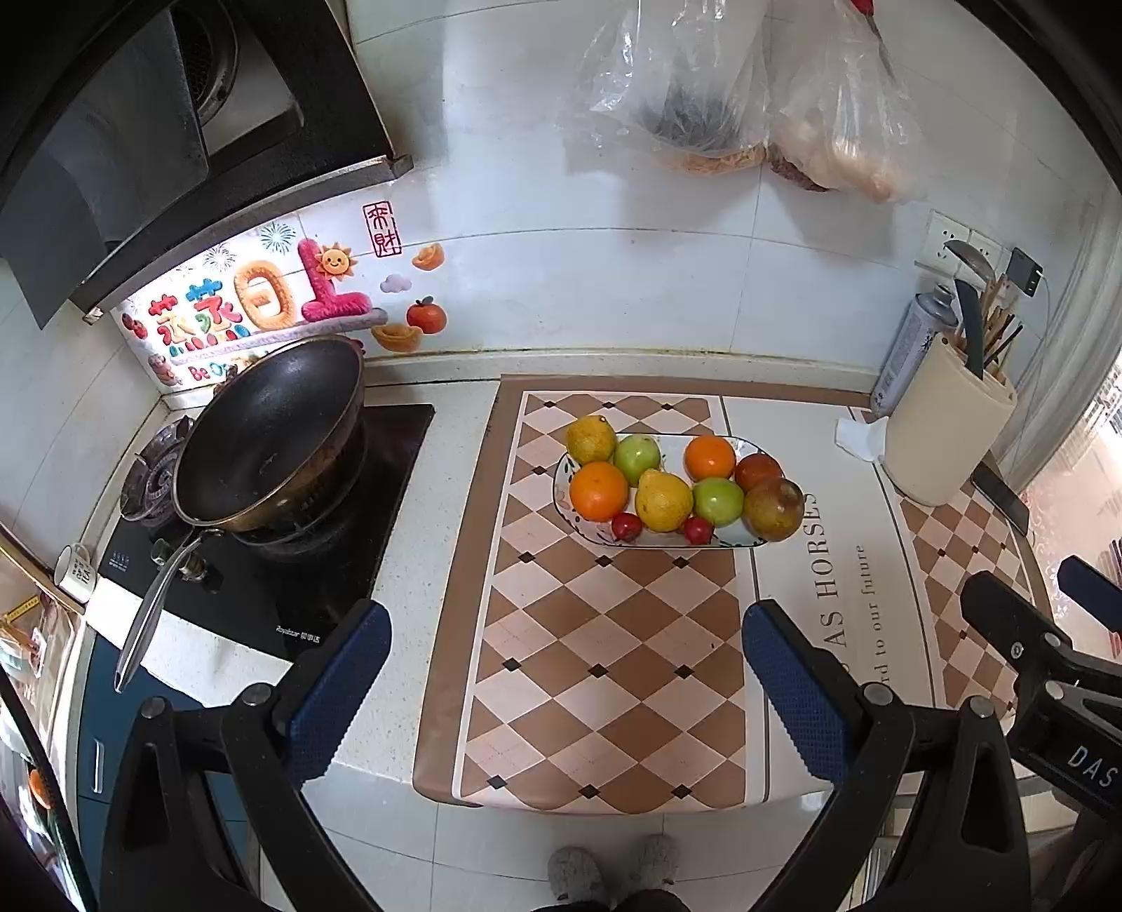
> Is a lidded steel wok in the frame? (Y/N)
N
> Give your best guess for how wide the yellow pear seen at column 663, row 500 is. Give it in centimeters. If it isn't there, say 'null'.
6.1
> Point to a black wok, then give the depth in centimeters. If it isn't there, say 'null'.
column 271, row 439, 51.2 centimetres
> How far into the scene is the brownish pomegranate seen at column 773, row 509, counting from the camera in centimeters? If it isn't there, say 'null'.
38.1
> Where in the image can you see the white oval plate? If it isn't there, say 'null'.
column 730, row 542
